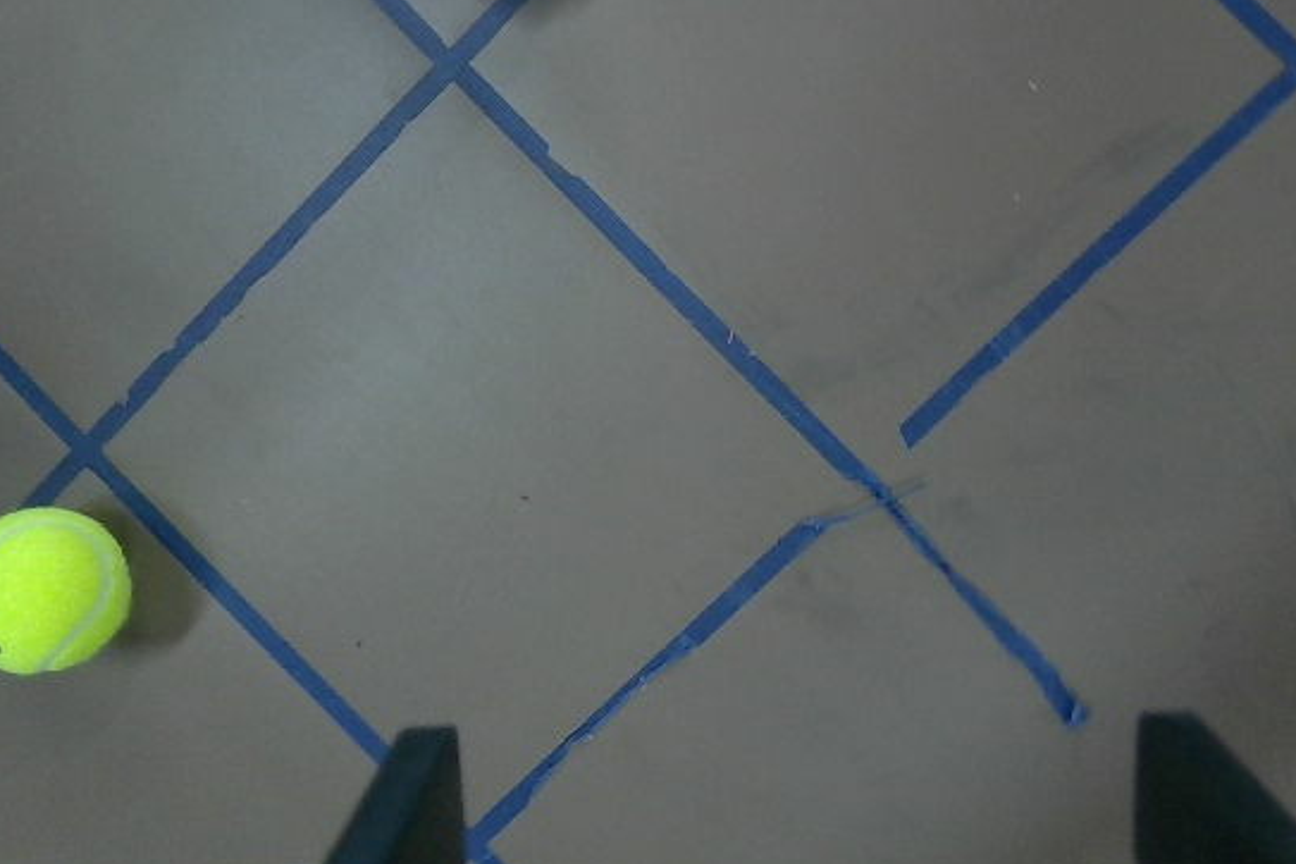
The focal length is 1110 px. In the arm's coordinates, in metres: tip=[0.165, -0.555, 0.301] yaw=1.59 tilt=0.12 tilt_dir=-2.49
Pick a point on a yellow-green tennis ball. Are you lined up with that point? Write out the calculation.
Yellow-green tennis ball: at (36, 593)
Spot straight below the gripper: (798, 481)
Offset right in the picture ≈ -0.305 m
Offset up in the picture ≈ -0.036 m
Picture right, in the arm's axes = (cos(yaw), sin(yaw)) = (cos(1.59), sin(1.59)) = (-0.019, 1.000)
Picture up, in the arm's axes = (-sin(yaw), cos(yaw)) = (-1.000, -0.019)
Move = offset right × picture right + offset up × picture up = -0.305 × (-0.019, 1.000) + (-0.036) × (-1.000, -0.019) = (0.042, -0.304) m
Goal = tip + move = (0.165, -0.555) + (0.042, -0.304) = (0.207, -0.859) m
Distance to move = √(0.042² + (-0.304)²) = 0.307 m
Lined up (within 0.02 m)? 0.307 ≥ 0.02, so no
